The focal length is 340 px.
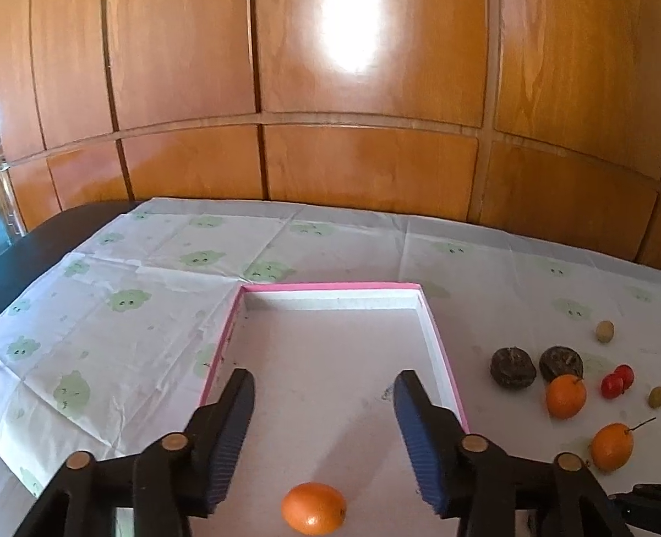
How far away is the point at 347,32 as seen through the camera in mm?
436

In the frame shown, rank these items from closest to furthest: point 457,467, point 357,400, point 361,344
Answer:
point 457,467 < point 357,400 < point 361,344

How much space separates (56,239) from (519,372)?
0.822 metres

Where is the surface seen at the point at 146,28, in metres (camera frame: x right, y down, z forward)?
(-0.364, -0.493, 0.477)

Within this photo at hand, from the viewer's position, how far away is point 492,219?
54.2 centimetres

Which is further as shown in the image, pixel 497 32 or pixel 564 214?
pixel 564 214

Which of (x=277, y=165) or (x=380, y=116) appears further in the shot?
(x=277, y=165)

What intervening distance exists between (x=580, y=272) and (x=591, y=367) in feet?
0.683

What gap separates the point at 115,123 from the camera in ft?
2.010

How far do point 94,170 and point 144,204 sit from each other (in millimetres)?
251

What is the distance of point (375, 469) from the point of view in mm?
204

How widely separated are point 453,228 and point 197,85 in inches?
20.79

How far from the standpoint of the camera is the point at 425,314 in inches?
12.13

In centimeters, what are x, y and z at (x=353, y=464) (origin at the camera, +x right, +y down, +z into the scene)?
(1.7, 13.7, 20.8)

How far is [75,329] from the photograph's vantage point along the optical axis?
0.323m

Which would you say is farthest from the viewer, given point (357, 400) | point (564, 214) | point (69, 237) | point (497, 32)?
point (69, 237)

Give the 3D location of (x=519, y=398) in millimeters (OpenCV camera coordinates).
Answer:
(170, 113, 252)

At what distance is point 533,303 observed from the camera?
36.3cm

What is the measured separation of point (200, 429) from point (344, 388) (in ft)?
0.671

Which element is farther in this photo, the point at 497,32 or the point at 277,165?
the point at 277,165

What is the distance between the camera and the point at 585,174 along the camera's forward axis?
443mm

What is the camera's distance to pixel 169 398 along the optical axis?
25.5 cm

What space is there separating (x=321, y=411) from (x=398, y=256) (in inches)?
9.96
